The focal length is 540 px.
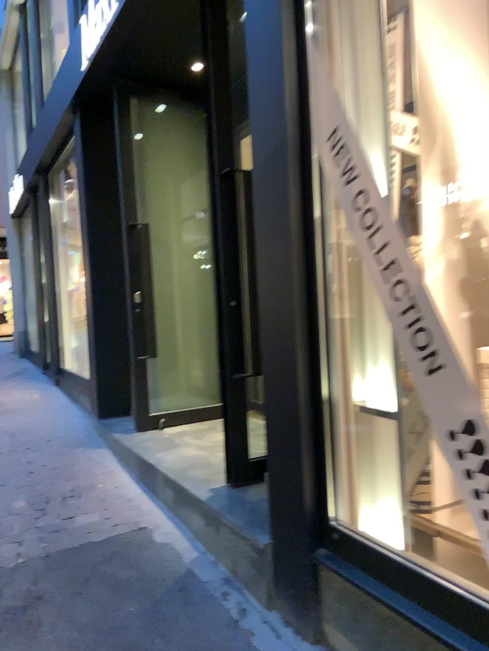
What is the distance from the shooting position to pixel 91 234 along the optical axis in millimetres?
4676

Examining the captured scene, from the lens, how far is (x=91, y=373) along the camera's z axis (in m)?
4.66

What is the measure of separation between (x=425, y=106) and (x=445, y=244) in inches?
28.3

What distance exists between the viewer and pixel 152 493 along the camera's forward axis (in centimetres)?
307

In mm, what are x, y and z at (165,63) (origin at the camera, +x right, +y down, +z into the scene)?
(-535, -1755, 3736)

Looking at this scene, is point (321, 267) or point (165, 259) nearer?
point (321, 267)

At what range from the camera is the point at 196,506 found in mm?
2586

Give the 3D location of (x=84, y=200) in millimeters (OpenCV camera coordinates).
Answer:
(-1391, -1027, 4742)

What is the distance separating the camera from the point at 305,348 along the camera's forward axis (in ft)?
6.16

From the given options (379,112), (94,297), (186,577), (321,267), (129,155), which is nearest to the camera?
(321,267)

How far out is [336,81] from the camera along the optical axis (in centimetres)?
197

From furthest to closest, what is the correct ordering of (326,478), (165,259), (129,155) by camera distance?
(165,259), (129,155), (326,478)

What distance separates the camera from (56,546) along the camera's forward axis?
2561 millimetres

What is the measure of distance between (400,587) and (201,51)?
2.82 m

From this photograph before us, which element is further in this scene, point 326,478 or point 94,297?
point 94,297

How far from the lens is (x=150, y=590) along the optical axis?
2.17m

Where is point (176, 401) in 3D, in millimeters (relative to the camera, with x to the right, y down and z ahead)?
(-543, 670, 4359)

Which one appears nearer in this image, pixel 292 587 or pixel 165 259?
pixel 292 587

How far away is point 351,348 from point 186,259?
8.99 ft

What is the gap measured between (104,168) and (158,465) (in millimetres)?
2645

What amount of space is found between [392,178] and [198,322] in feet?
7.55

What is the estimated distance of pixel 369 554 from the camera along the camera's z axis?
162 centimetres

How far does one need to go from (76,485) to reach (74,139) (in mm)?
3203
